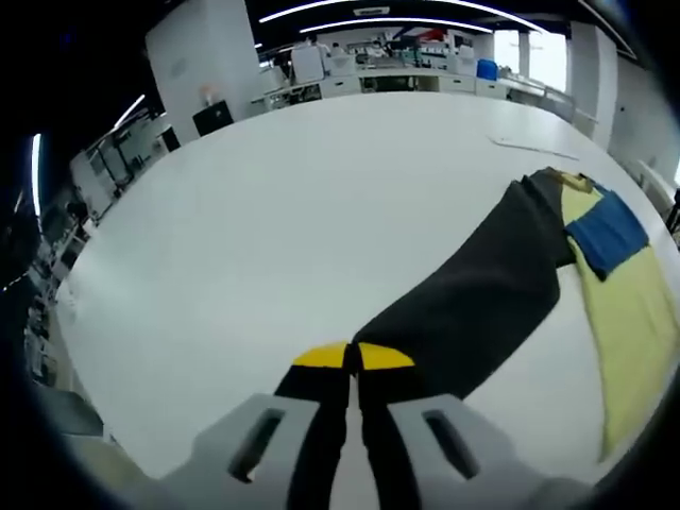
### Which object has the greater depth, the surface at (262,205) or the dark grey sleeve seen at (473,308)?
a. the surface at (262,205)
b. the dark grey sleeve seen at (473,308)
a.

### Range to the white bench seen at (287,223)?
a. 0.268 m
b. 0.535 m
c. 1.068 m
a.

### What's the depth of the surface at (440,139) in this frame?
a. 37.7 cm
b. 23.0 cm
a.

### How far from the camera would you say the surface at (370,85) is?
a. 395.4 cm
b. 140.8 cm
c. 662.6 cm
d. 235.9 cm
d.

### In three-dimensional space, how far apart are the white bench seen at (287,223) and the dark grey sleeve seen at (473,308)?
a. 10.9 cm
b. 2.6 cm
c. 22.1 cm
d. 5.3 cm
c.

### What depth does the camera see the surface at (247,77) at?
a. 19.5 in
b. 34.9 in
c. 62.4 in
c.

